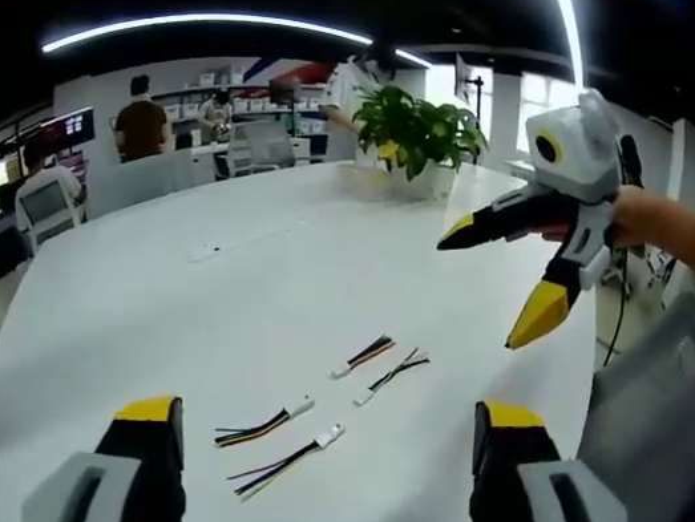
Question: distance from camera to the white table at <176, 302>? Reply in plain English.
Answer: It's roughly 331 mm from the lens.

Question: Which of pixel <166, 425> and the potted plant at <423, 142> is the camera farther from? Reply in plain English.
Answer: The potted plant at <423, 142> is the farther one.

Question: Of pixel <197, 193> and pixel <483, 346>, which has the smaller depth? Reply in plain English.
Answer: That would be pixel <483, 346>.

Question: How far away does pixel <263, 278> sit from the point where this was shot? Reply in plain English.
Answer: About 397 mm from the camera.

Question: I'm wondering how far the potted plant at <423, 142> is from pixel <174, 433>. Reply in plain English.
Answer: Around 755 mm, point to point.

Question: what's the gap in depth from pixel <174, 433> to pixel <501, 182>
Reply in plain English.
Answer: Approximately 1177 mm.

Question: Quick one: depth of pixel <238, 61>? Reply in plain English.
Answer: Close to 3973 mm.

